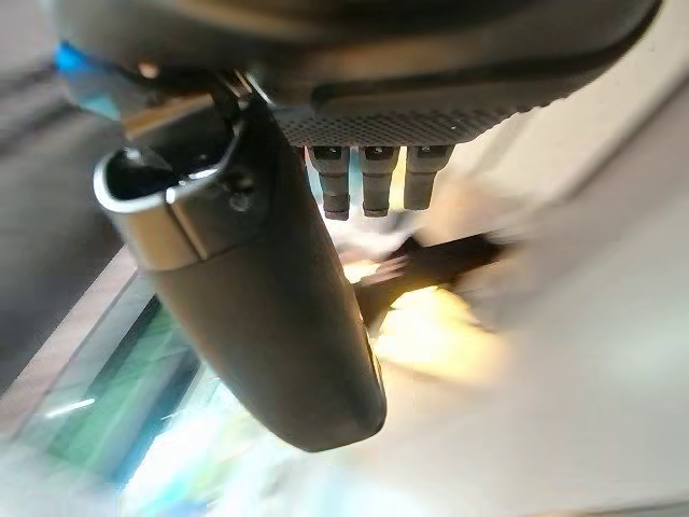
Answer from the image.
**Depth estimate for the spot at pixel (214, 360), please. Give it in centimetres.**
Somewhere near 7.4 centimetres.

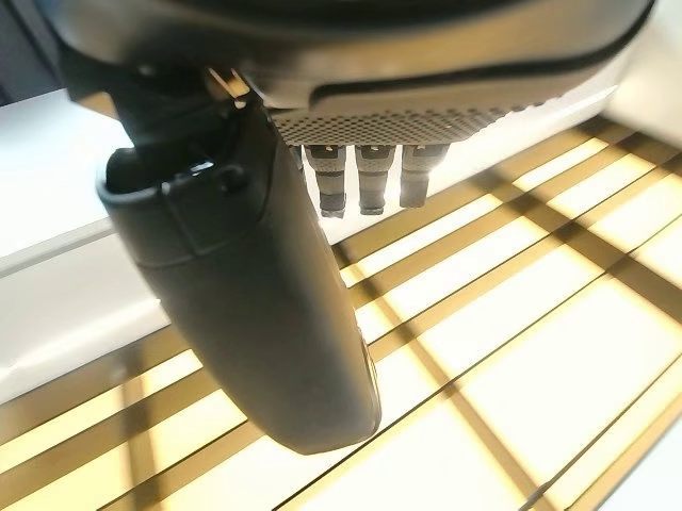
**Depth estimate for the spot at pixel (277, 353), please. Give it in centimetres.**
Somewhere near 6.2 centimetres.

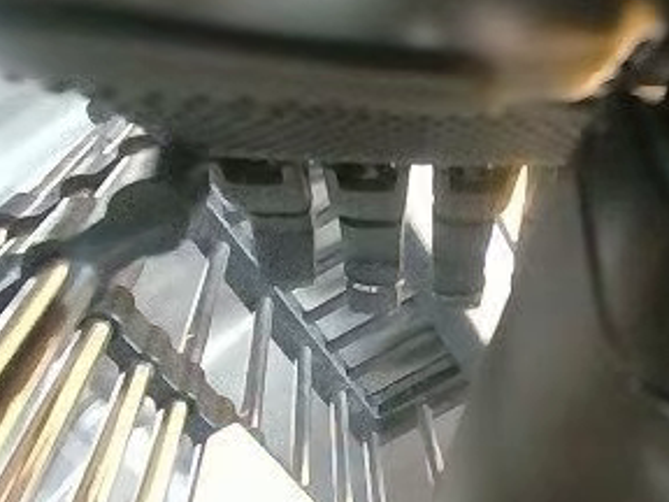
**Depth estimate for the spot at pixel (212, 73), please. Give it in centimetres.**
Somewhere near 6.8 centimetres.

